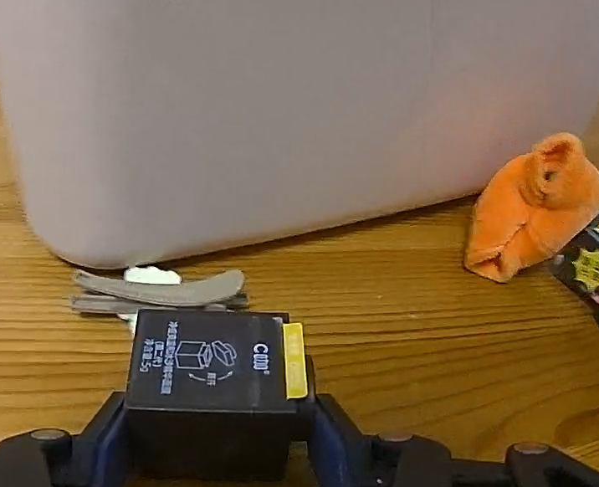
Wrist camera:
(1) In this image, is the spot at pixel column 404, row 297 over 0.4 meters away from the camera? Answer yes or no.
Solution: No
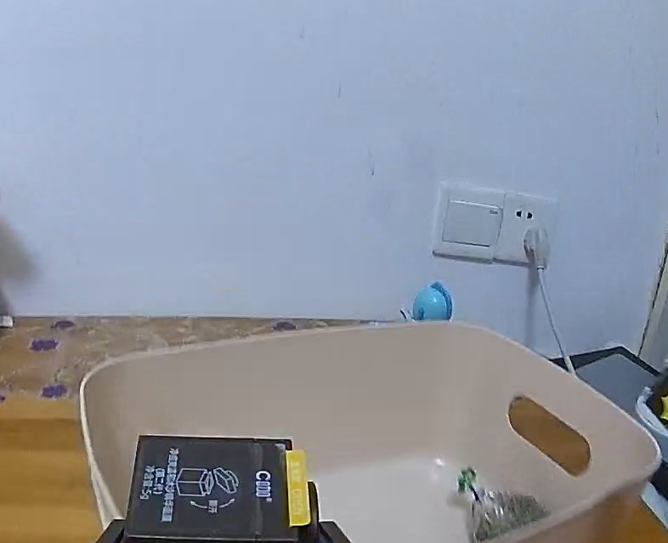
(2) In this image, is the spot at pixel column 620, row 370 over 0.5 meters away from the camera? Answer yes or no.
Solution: Yes
